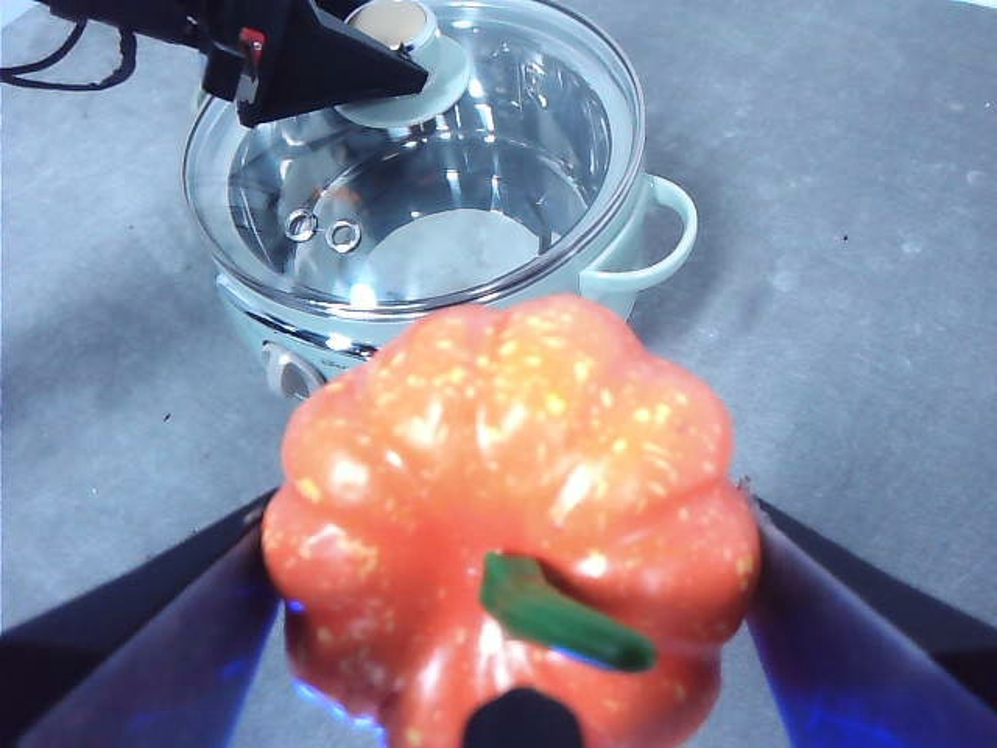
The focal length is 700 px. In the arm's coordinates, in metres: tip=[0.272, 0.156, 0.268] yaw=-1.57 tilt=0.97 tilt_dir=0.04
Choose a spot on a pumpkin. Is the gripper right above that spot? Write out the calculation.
Pumpkin: at (507, 522)
Where the gripper would land: (510, 507)
Gap right in the image ≈ 0.001 m
Gap up in the image ≈ -0.020 m
Image right, in the arm's axes = (cos(yaw), sin(yaw)) = (cos(-1.57), sin(-1.57)) = (0.001, -1.000)
Image up, in the arm's axes = (-sin(yaw), cos(yaw)) = (1.000, 0.001)
Move = gap right · image right + gap up · image up = 0.001 · (0.001, -1.000) + (-0.020) · (1.000, 0.001) = (-0.020, -0.001) m
New position = tip + move = (0.272, 0.156) + (-0.020, -0.001) = (0.252, 0.155) m
Distance to move = √((-0.020)² + (-0.001)²) = 0.02002 m
Lined up (within 0.02 m)? 0.02002 ≥ 0.02, so no
